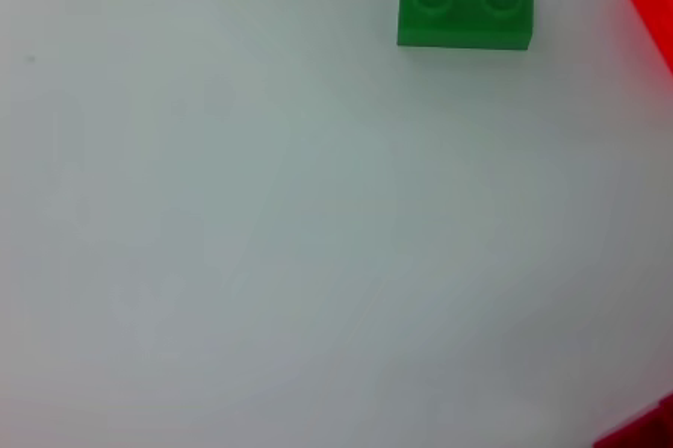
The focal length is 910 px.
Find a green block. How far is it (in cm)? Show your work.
Position in the image: (446, 8)
Edge pixels: (400, 8), (533, 12)
Apparent span = √((533 − 400)² + (12 − 8)²) = 133 px
Physical span ≈ 3.1 cm
Distance from the camera = focal length × physical span / apparent span = 910 × 3.1 / 133 = 21.2 cm
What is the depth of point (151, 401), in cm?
20.4
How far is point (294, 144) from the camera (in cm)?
21.9
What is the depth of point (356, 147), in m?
0.218
